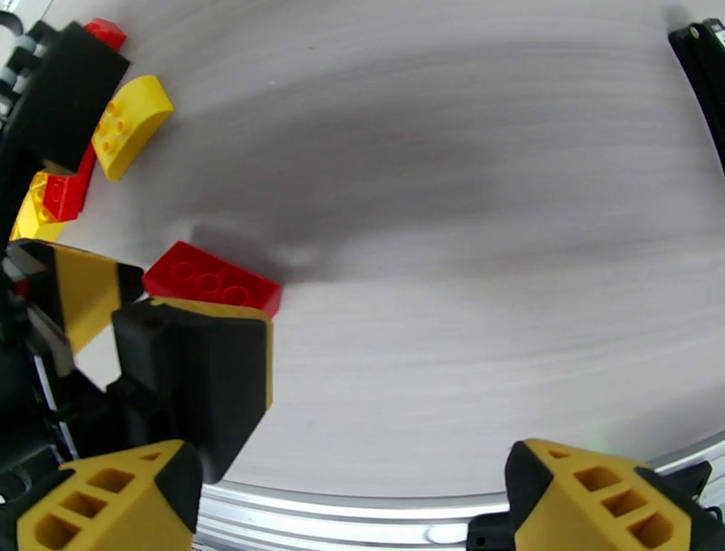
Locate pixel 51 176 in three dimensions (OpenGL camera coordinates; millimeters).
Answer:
(-214, 71, -187)

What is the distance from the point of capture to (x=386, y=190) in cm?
16.3

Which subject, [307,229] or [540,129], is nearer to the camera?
[540,129]

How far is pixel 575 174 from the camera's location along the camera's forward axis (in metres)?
0.141

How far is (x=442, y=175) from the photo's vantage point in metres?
0.156

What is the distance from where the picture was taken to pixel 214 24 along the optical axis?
0.160m

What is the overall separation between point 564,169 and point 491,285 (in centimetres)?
6.2

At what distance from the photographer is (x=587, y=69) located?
126mm

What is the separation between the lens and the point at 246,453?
0.726 feet

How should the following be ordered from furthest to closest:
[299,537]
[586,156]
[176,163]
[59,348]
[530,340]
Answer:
1. [299,537]
2. [176,163]
3. [530,340]
4. [586,156]
5. [59,348]

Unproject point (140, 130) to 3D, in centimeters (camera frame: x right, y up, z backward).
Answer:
(-12.0, 8.2, -17.2)

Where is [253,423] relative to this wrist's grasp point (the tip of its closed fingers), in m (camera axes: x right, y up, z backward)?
(-0.039, -0.001, -0.033)

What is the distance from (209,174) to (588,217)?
0.184 metres

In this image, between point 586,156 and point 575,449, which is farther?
point 586,156

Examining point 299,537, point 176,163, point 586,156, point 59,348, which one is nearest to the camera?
point 59,348

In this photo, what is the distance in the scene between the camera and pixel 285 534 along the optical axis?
0.236 meters

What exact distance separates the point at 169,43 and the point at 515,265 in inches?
8.77

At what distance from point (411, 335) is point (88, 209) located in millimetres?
228

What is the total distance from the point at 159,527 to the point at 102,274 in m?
0.144

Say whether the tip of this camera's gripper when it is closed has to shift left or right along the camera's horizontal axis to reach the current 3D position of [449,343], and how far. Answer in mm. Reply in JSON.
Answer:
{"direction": "right", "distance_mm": 39}

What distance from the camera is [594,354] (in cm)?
15.6

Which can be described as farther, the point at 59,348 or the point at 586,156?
the point at 586,156

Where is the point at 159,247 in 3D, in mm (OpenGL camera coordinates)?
(-117, 18, -200)

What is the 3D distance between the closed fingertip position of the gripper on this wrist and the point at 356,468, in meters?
0.129

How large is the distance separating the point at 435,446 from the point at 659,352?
0.435ft

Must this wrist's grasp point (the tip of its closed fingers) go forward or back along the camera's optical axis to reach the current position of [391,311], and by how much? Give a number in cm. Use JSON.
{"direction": "forward", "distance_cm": 8.6}

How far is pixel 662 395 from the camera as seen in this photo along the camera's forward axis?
149 millimetres
